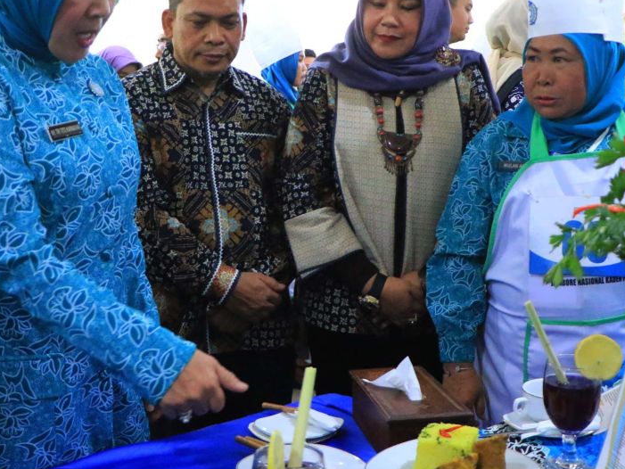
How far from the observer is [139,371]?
1.21 metres

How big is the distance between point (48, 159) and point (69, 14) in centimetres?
24

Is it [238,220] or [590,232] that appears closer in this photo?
[590,232]

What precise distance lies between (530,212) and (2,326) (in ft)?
3.35

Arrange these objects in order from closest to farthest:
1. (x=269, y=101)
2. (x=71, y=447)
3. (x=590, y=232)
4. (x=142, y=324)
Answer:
(x=590, y=232) < (x=142, y=324) < (x=71, y=447) < (x=269, y=101)

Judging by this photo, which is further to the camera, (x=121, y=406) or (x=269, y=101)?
(x=269, y=101)

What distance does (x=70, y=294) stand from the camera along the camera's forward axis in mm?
1244

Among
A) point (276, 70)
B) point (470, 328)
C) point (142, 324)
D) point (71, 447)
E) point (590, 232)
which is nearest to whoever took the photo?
point (590, 232)

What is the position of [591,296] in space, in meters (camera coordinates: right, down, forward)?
(0.54, 0.12, 1.74)

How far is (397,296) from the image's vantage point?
6.65 feet

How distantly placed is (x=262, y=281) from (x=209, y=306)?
0.15m

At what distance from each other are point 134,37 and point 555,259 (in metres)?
6.84

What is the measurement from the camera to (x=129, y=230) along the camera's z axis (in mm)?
1534

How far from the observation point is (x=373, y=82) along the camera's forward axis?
2098 mm

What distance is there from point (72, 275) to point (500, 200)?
96 centimetres

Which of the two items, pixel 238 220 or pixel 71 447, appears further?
pixel 238 220

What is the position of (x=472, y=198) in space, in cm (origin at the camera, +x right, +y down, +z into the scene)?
(34, -8, 190)

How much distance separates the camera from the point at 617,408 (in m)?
1.05

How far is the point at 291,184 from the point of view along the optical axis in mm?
2087

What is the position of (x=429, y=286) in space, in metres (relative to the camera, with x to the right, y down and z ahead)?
(0.25, 0.11, 1.92)

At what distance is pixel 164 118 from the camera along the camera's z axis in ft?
6.81

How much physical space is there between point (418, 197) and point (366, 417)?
0.79 meters

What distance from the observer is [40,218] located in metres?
1.34
